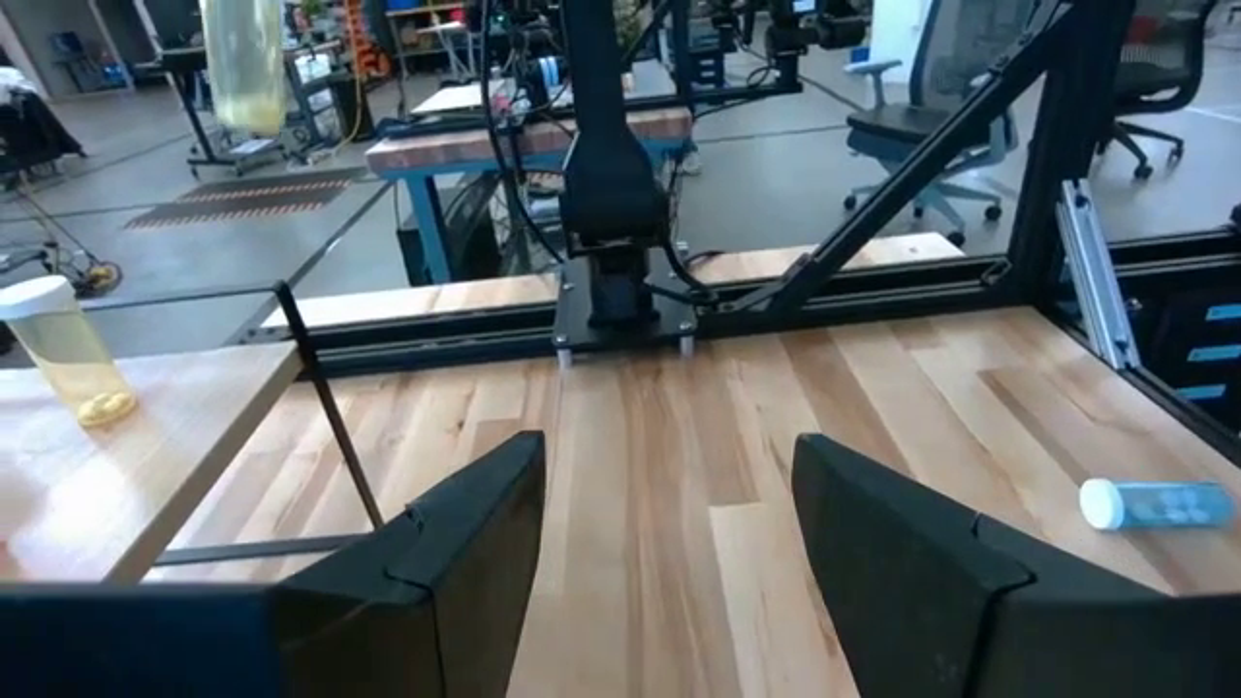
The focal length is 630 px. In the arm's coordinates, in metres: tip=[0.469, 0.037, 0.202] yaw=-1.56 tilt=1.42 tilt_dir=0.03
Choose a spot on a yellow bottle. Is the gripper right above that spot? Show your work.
Yellow bottle: at (41, 311)
Where the gripper would land: below the picture
Gap right in the picture ≈ -0.246 m
Gap up in the picture ≈ 0.141 m
Picture right, in the arm's axes = (cos(yaw), sin(yaw)) = (cos(-1.56), sin(-1.56)) = (0.011, -1.000)
Picture up, in the arm's axes = (-sin(yaw), cos(yaw)) = (1.000, 0.011)
Move = gap right × picture right + gap up × picture up = -0.246 × (0.011, -1.000) + 0.141 × (1.000, 0.011) = (0.138, 0.248) m
New position = tip + move = (0.469, 0.037) + (0.138, 0.248) = (0.607, 0.285) m
Distance to move = √(0.138² + 0.248²) = 0.284 m
Lined up (within 0.02 m)? 0.284 ≥ 0.02, so no
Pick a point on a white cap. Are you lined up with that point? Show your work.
White cap: at (1100, 503)
Where the gripper would land: below the picture
Gap right in the picture ≈ 0.227 m
Gap up in the picture ≈ 0.173 m
Picture right, in the arm's axes = (cos(yaw), sin(yaw)) = (cos(-1.56), sin(-1.56)) = (0.011, -1.000)
Picture up, in the arm's axes = (-sin(yaw), cos(yaw)) = (1.000, 0.011)
Move = gap right × picture right + gap up × picture up = 0.227 × (0.011, -1.000) + 0.173 × (1.000, 0.011) = (0.175, -0.225) m
New position = tip + move = (0.469, 0.037) + (0.175, -0.225) = (0.644, -0.188) m
Distance to move = √(0.175² + (-0.225)²) = 0.285 m
Lined up (within 0.02 m)? 0.285 ≥ 0.02, so no
